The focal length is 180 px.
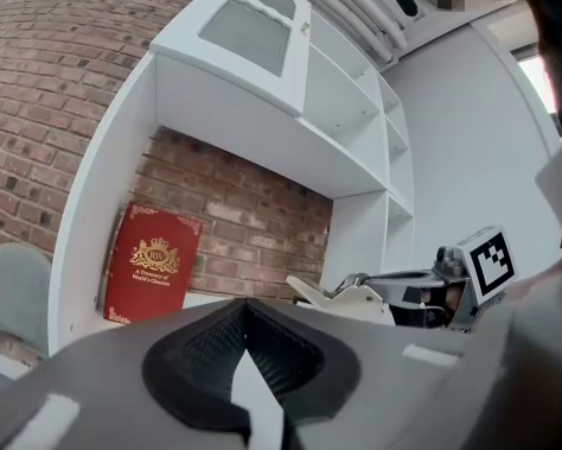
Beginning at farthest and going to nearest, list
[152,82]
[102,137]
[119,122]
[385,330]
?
[152,82], [119,122], [102,137], [385,330]

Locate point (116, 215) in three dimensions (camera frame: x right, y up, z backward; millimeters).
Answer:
(-367, 16, -299)

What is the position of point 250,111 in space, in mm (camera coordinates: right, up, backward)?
(-54, 230, -315)

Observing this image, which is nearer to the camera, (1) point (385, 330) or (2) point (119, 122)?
(1) point (385, 330)

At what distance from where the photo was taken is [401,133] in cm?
80.2

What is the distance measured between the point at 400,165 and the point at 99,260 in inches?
45.06

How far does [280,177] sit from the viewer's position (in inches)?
26.95

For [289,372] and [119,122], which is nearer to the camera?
[289,372]

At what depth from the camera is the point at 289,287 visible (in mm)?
713

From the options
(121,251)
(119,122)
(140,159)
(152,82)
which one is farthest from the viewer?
(140,159)

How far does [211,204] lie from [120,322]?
404 millimetres

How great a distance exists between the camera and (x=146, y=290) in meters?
0.31

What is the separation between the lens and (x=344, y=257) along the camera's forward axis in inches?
24.96

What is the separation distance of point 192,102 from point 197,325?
405 millimetres

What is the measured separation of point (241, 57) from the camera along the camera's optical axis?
0.24 m

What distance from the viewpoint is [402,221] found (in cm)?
73.2

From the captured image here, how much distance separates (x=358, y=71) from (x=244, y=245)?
3.143ft

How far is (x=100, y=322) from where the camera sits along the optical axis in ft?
0.76

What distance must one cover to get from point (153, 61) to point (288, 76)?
0.26 metres

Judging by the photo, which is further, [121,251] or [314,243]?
[314,243]

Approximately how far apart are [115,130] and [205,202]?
35.3 cm

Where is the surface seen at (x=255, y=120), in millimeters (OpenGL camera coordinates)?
(-49, 224, -344)

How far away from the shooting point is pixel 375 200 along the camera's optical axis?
58.2cm
